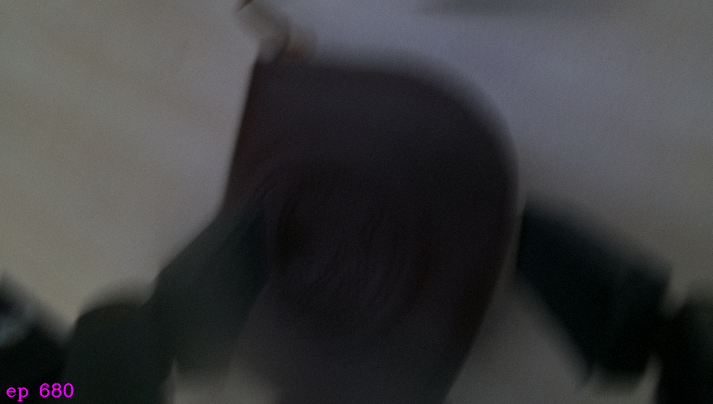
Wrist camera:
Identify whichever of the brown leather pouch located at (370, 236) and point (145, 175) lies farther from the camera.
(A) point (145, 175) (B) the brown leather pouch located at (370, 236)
A
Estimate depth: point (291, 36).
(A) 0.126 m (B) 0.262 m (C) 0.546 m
A
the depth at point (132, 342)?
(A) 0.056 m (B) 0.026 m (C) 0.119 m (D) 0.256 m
A
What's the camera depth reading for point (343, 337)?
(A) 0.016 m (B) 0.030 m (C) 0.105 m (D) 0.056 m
C
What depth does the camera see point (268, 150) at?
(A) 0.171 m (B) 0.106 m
B
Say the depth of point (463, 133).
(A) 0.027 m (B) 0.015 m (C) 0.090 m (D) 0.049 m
C
